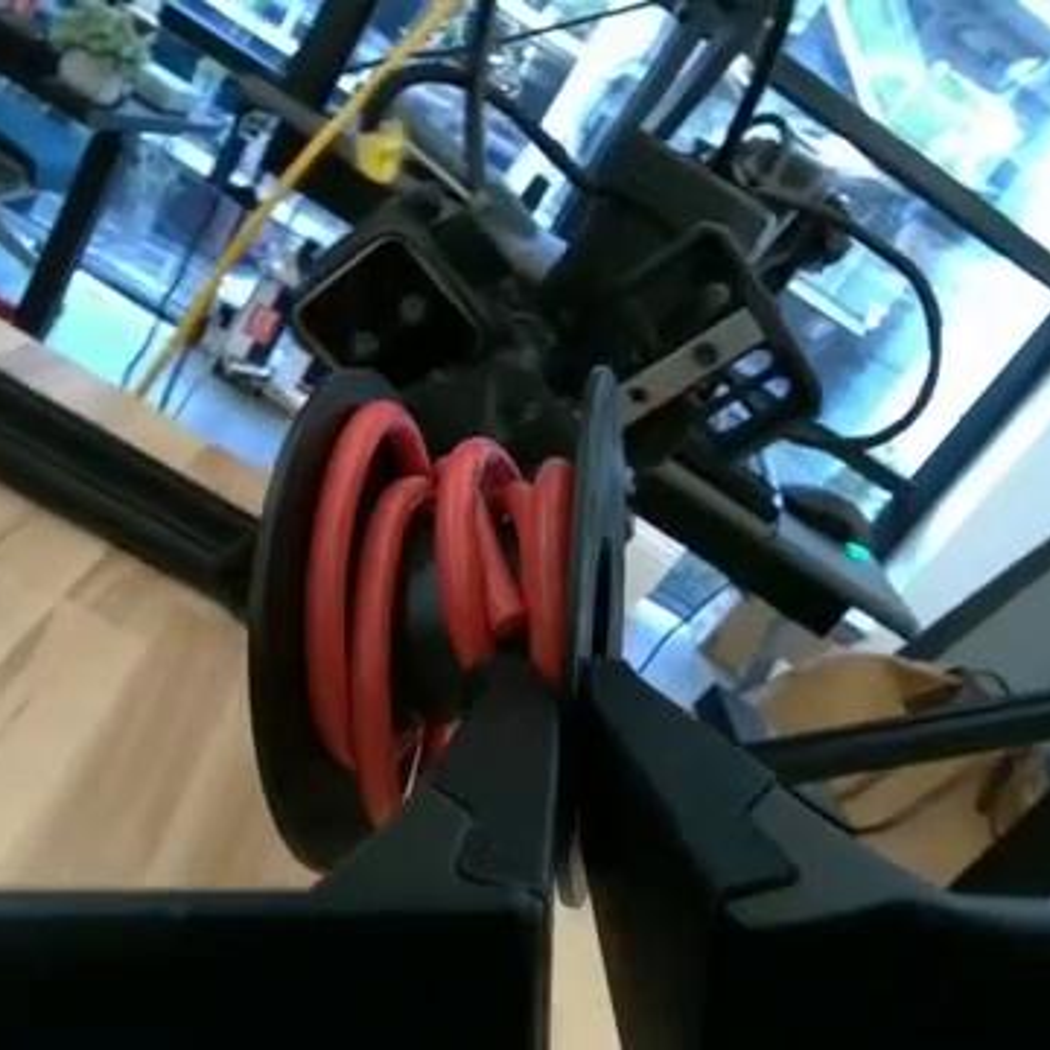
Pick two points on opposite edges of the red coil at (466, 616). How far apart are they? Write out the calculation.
Real size ≈ 2.9 cm
Edge pixels: (308, 610), (565, 620)
Size in pixels = √((565 - 308)² + (620 - 610)²) = 257 px
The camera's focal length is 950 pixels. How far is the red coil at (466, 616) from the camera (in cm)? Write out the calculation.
Depth = focal length × real size / size in pixels = 950 × 2.9 / 257 = 10.7 cm
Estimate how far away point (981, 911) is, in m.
0.034
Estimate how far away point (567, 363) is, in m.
0.263
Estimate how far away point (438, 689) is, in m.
0.109
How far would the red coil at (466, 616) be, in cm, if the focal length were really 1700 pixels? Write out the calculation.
Depth = focal length × real size / size in pixels = 1700 × 2.9 / 257 = 19.2 cm
